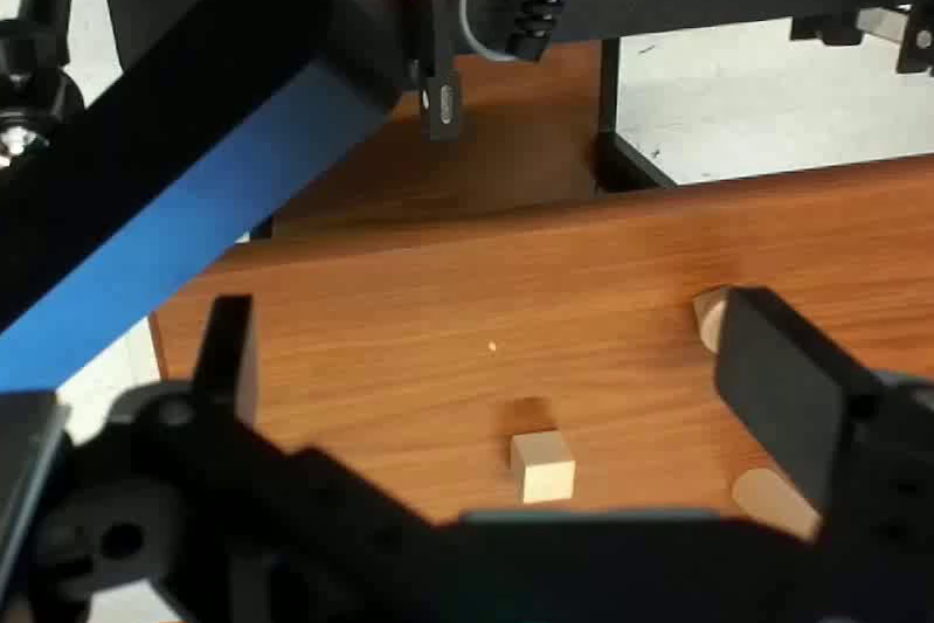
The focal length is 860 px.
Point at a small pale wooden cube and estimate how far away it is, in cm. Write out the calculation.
Position in the image: (540, 450)
Endpoints: (512, 470), (574, 463)
Size in pixels = sqrt((574 - 512)^2 + (470 - 463)^2) = 62 px
True size: about 3.8 cm
Depth = focal length * true size / size in pixels = 860 * 3.8 / 62 = 52.7 cm
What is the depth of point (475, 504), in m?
0.566
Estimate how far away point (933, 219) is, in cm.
50.4
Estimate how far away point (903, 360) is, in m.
0.549
